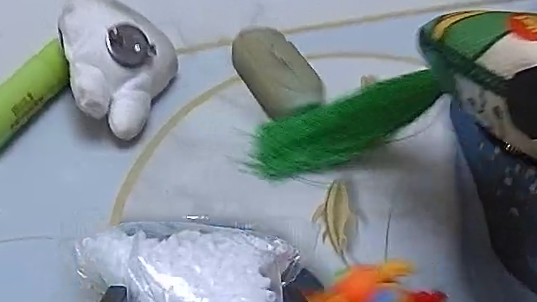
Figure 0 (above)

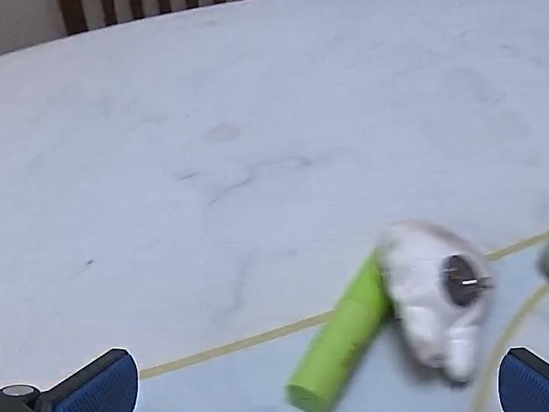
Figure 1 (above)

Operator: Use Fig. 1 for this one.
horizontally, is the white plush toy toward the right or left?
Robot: right
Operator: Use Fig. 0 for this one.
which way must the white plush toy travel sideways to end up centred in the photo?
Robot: right
